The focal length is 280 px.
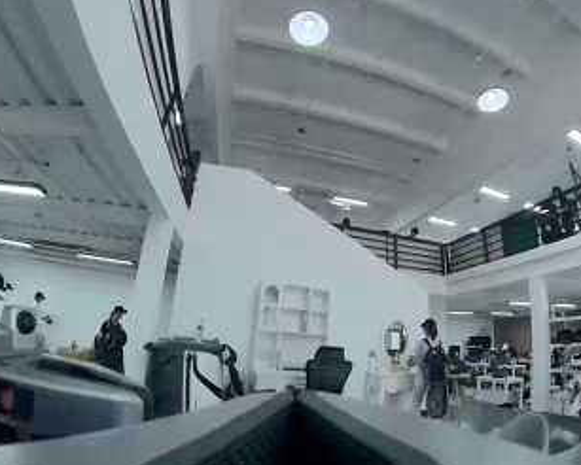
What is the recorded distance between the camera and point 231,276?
4.075m

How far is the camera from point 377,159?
7364 millimetres

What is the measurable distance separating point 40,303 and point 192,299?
13.213 ft

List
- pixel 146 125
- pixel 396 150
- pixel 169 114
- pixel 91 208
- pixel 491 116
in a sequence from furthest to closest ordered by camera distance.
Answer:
pixel 396 150
pixel 491 116
pixel 91 208
pixel 169 114
pixel 146 125

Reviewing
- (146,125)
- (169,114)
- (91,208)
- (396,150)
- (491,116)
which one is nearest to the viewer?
(146,125)

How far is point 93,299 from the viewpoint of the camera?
16.869 ft

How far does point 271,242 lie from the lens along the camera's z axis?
4.389 m

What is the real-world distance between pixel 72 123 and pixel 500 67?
21.700 feet

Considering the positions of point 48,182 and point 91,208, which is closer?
point 48,182

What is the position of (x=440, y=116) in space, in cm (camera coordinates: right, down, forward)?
(339.4, -272.8, 590.7)

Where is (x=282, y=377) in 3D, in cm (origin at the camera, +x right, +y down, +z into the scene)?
(-11.5, 194.8, 356.4)

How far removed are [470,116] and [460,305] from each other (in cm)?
453.4

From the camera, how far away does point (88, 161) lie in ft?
8.841

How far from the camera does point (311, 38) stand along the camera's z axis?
3831mm

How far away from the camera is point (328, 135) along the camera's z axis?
680.7cm

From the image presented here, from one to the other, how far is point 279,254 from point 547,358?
16.066 ft

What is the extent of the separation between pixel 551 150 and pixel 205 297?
6.328 metres

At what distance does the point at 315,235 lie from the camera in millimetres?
4619

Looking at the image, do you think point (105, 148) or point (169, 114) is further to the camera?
point (169, 114)

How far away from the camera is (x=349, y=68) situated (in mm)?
5313

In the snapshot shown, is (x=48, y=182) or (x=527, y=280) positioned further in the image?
(x=527, y=280)

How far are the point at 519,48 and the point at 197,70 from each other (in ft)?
18.419

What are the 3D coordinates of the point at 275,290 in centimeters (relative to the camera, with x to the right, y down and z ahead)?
(-22.9, 85.3, 416.9)
